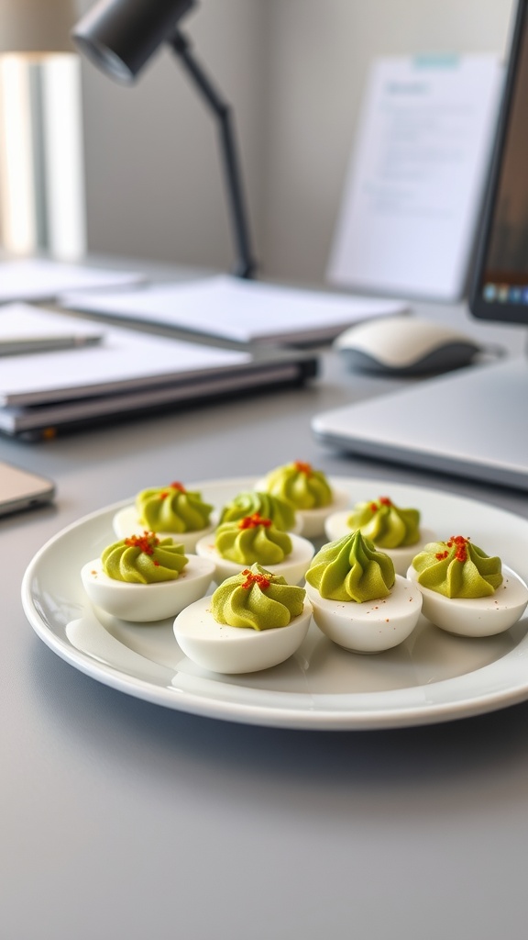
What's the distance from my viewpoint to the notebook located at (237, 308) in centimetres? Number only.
112.4
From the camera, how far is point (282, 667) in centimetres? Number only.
56.1
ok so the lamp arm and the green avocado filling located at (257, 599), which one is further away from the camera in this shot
lamp arm
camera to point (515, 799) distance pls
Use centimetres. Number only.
52.4
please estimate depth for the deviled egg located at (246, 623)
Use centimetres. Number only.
55.2
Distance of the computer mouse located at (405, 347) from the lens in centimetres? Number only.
97.8
